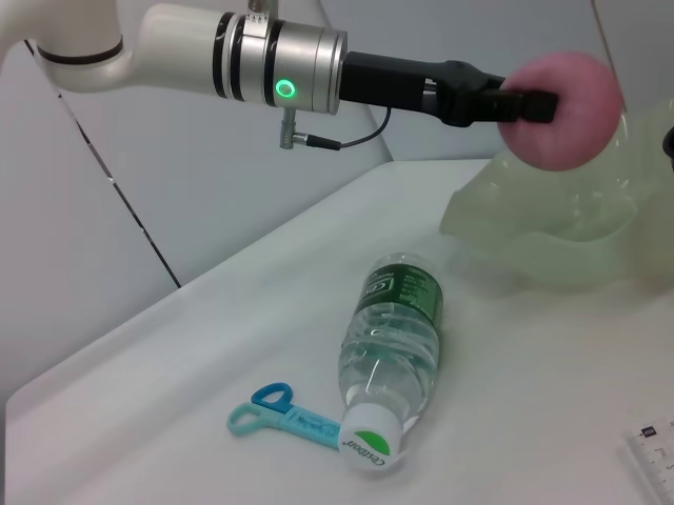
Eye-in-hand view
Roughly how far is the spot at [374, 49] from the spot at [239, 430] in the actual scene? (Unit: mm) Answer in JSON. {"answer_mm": 559}
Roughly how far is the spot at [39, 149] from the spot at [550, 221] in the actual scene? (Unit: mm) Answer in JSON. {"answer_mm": 593}
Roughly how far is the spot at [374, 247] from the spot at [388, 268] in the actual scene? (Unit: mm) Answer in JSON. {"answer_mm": 221}
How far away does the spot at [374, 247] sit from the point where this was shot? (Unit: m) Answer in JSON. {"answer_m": 0.659}
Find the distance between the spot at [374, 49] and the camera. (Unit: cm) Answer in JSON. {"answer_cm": 83.4}
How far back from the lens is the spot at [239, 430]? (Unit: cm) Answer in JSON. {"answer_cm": 45.0}
